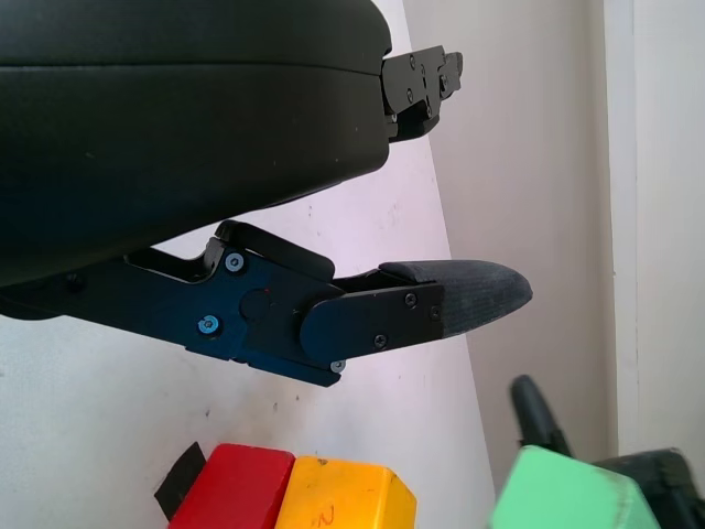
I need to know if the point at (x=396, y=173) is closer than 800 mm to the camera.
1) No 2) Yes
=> 2)
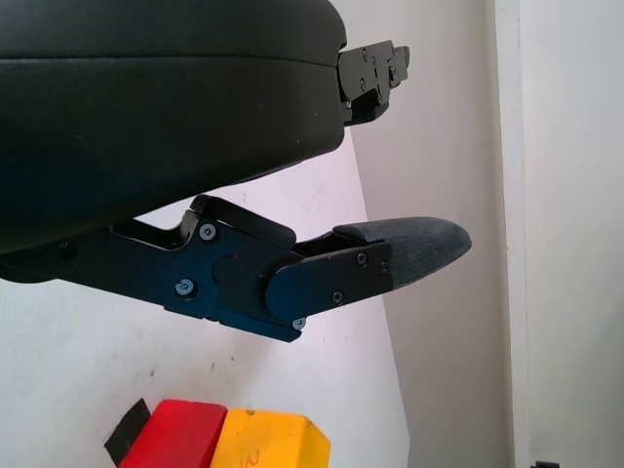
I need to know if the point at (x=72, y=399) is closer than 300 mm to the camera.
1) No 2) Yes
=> 2)
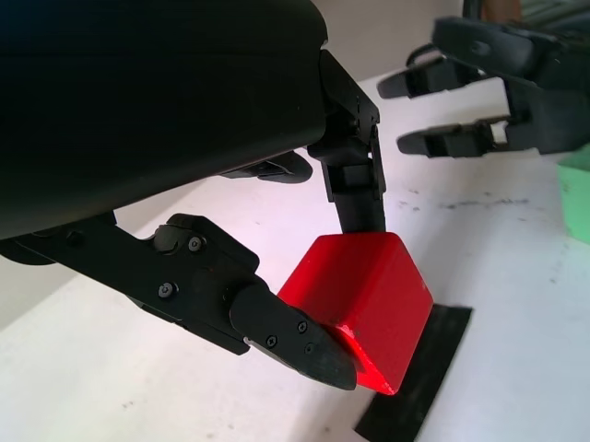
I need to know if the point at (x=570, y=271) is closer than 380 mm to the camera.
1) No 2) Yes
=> 2)
